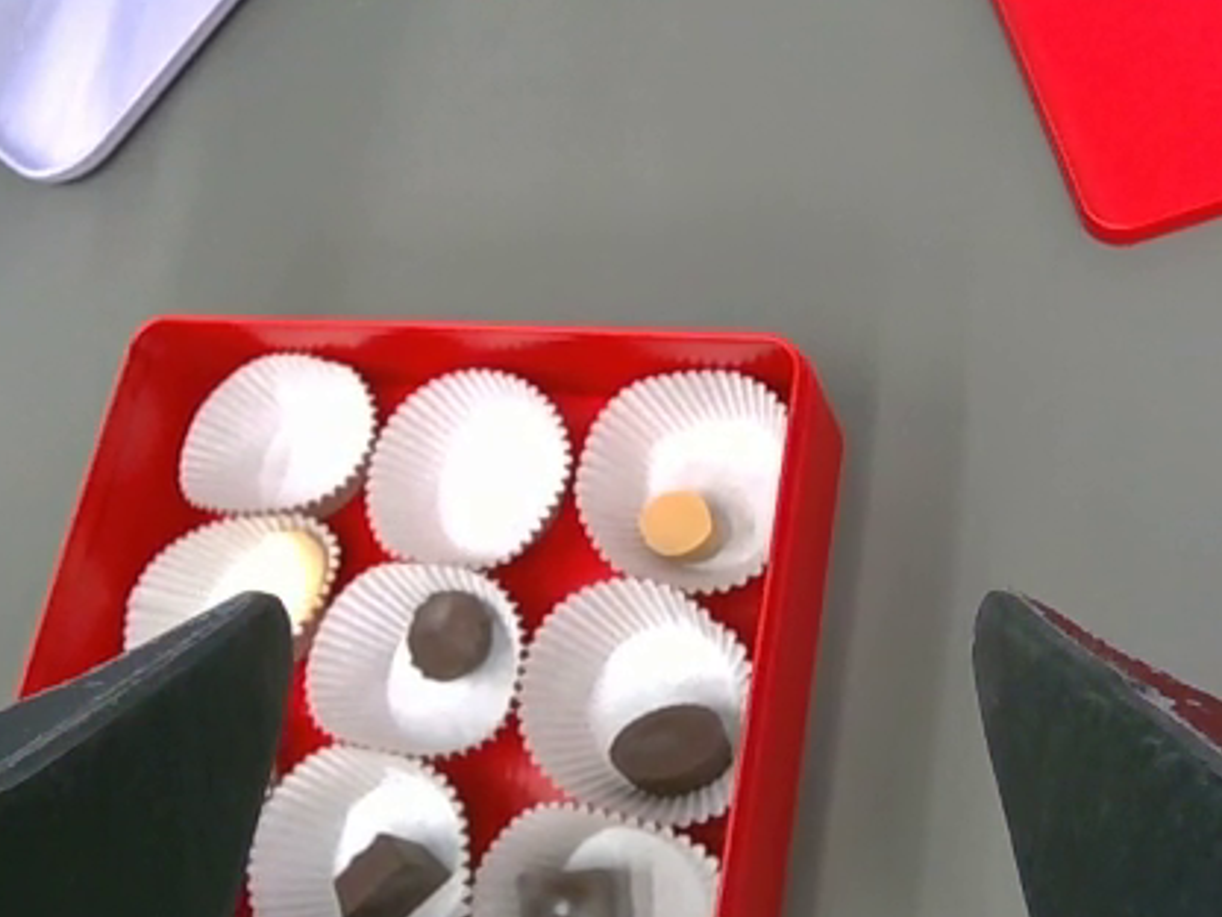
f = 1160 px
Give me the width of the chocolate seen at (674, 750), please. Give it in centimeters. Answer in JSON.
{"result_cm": 3.4}

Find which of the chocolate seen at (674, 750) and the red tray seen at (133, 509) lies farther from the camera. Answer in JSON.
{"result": "red tray"}

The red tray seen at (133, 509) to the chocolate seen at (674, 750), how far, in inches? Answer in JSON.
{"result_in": 8.5}

